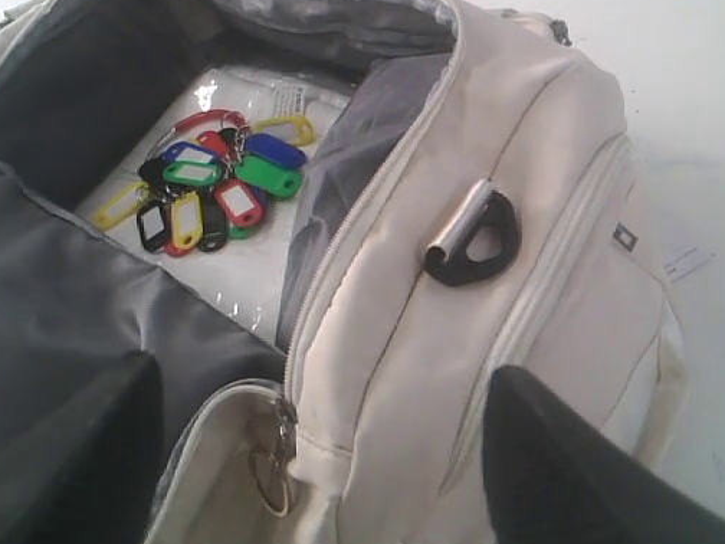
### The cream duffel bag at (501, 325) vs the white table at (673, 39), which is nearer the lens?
The cream duffel bag

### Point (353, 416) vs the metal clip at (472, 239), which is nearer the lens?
Point (353, 416)

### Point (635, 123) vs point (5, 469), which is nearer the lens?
Point (5, 469)

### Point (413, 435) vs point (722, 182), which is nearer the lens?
Point (413, 435)

